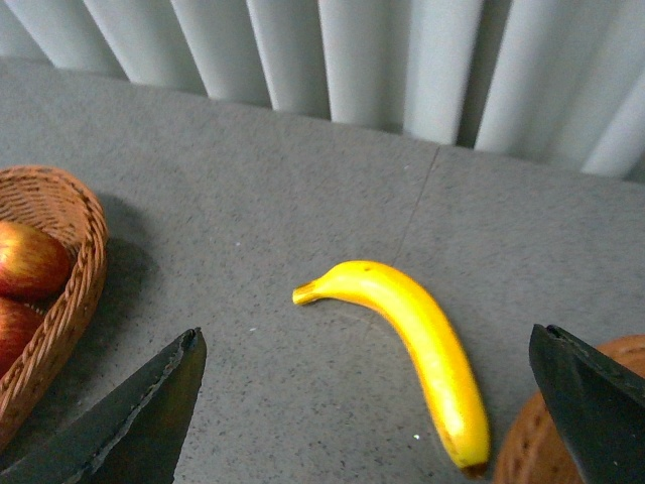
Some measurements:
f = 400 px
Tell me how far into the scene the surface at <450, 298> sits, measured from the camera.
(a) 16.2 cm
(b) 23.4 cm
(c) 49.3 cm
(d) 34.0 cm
d
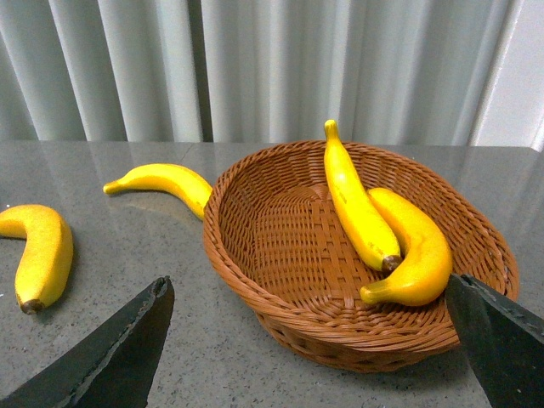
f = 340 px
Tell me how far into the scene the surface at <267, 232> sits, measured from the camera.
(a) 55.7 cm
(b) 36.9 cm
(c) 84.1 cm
b
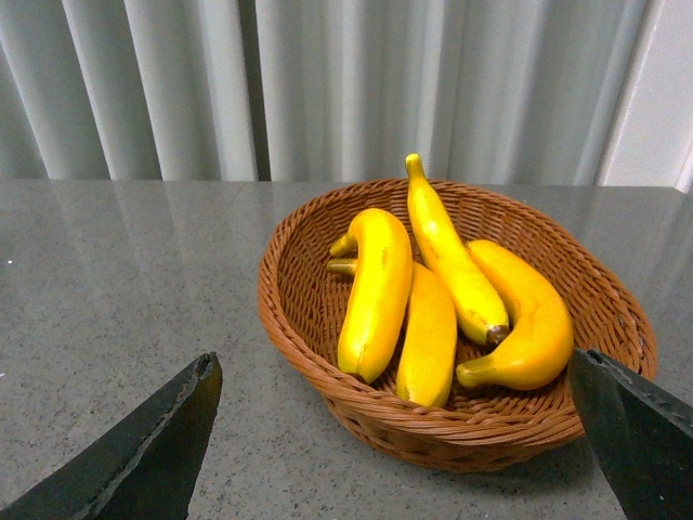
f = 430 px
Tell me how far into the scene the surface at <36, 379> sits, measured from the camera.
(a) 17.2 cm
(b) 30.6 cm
b
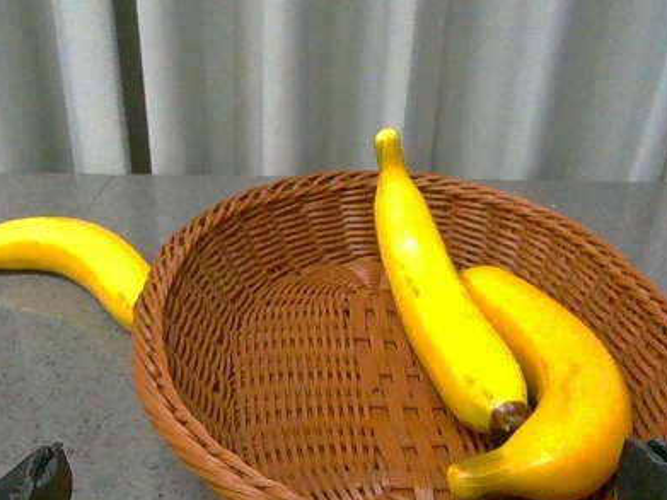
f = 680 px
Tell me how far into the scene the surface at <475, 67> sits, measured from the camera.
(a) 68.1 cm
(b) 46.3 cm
a
